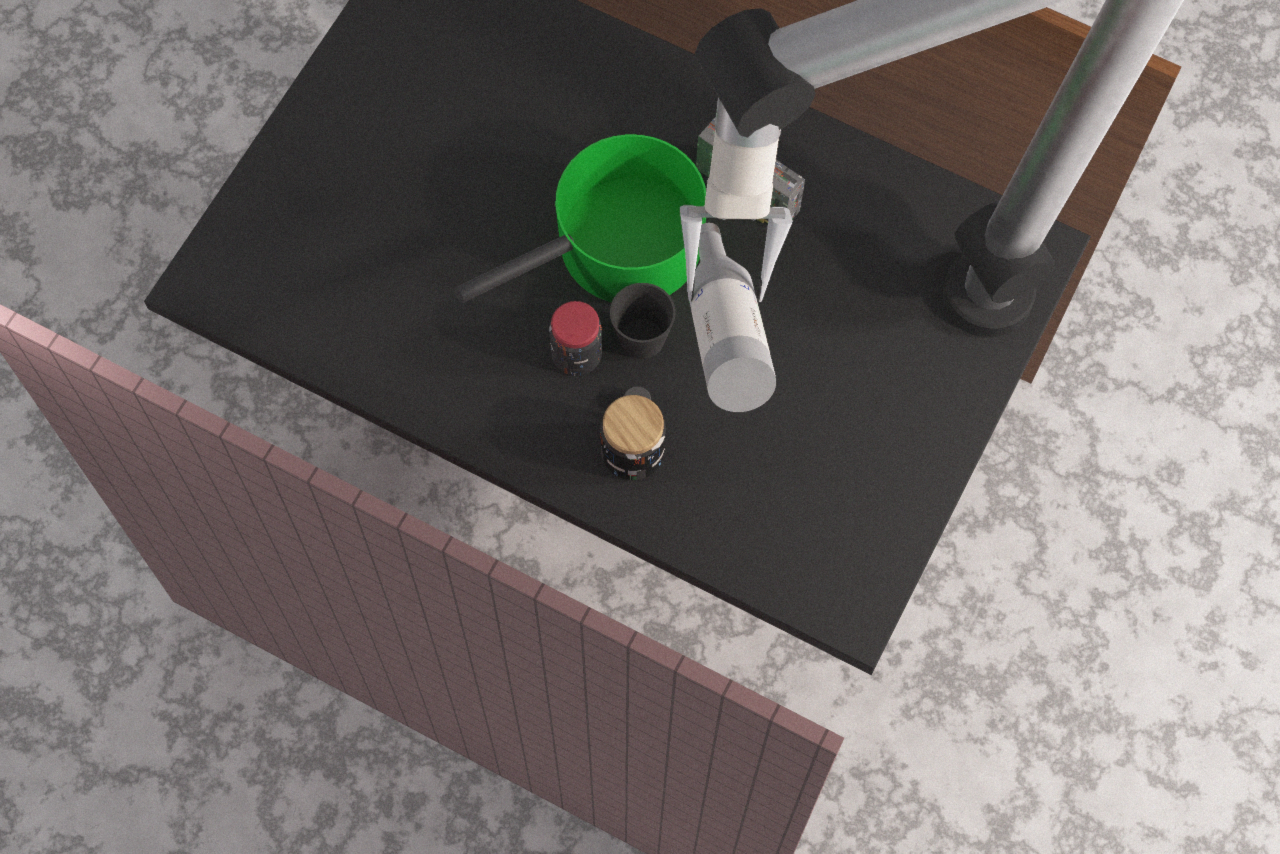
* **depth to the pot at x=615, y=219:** 285 cm
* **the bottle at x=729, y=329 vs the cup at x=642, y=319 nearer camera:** the bottle
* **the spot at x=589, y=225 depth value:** 285 cm
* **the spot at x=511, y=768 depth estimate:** 327 cm
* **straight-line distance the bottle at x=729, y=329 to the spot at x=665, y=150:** 55 cm
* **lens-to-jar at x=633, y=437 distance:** 262 cm
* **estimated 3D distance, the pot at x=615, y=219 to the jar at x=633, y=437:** 37 cm
